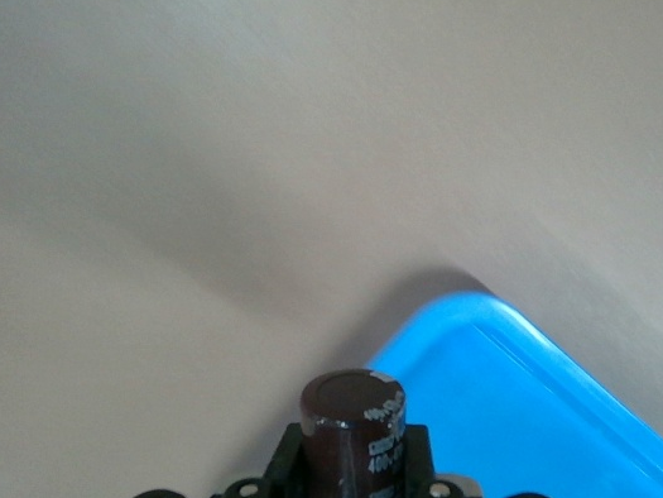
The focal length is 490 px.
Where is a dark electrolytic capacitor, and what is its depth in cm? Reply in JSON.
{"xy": [352, 408], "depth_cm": 13.1}
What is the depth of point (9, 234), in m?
0.262
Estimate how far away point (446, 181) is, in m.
0.258
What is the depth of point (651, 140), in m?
0.253
